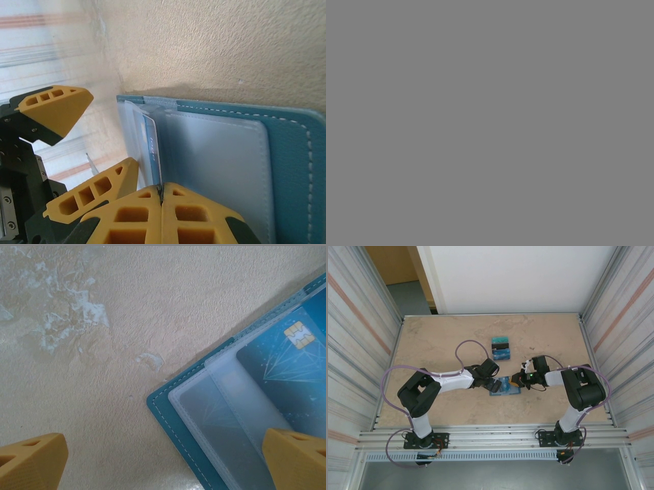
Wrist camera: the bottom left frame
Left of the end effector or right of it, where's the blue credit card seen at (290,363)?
Right
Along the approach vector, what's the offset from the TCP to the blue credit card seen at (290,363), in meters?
0.019 m
